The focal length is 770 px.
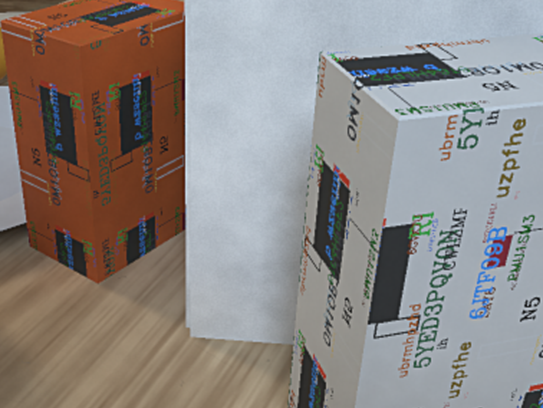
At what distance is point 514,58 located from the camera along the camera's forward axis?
0.846ft

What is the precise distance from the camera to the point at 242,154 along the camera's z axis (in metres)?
0.37

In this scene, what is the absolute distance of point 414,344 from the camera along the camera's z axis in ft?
0.85

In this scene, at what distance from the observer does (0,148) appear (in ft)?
1.98

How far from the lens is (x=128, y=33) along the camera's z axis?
41.1 cm

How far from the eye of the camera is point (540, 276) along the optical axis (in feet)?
0.86

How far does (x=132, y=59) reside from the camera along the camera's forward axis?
421mm

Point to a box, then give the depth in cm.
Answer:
(99, 127), 41.6 cm

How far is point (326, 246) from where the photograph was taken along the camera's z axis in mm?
272
